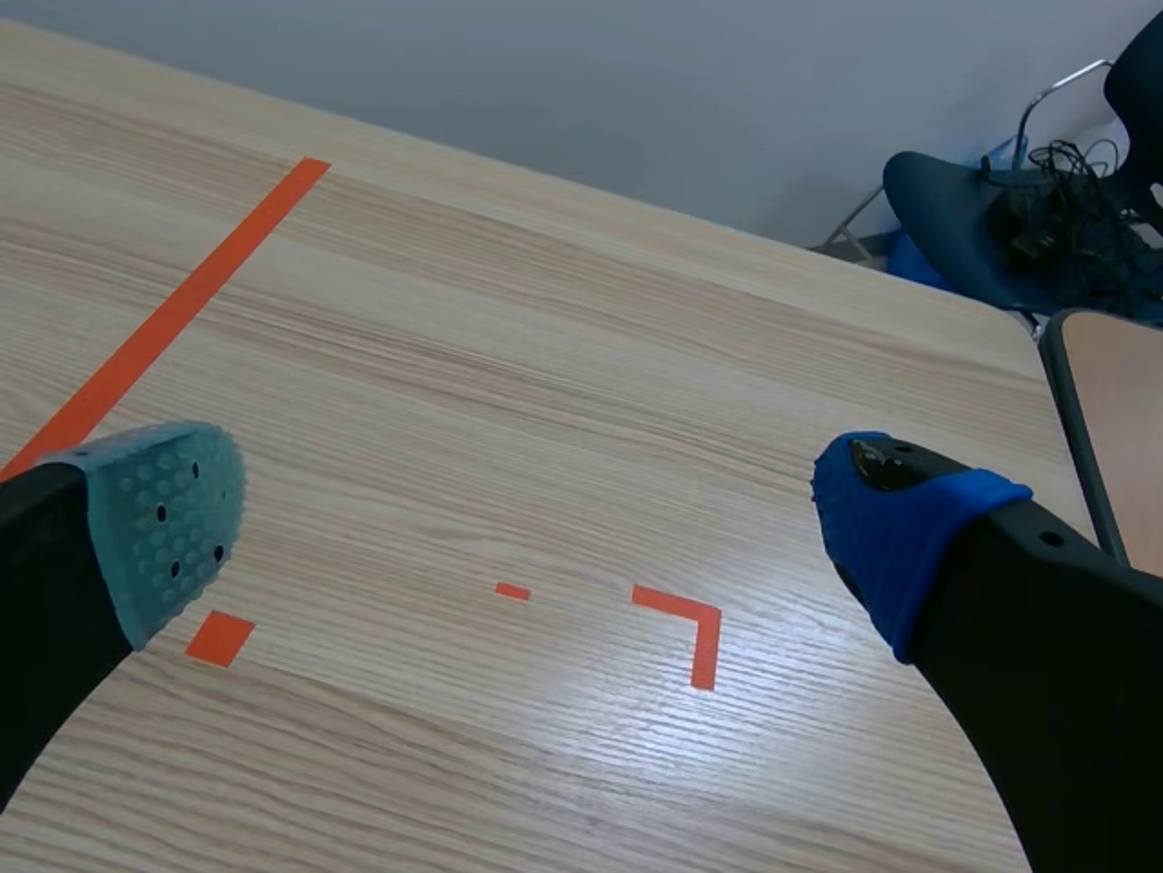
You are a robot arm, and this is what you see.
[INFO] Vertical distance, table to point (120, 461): 21.8 centimetres.
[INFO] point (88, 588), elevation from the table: 21.1 centimetres.
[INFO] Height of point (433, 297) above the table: 0.0 centimetres.
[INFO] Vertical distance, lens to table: 29.7 centimetres.
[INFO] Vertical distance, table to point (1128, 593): 24.9 centimetres.
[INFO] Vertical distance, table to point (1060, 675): 23.7 centimetres.
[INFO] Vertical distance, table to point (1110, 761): 23.8 centimetres.
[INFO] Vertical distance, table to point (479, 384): 0.0 centimetres.
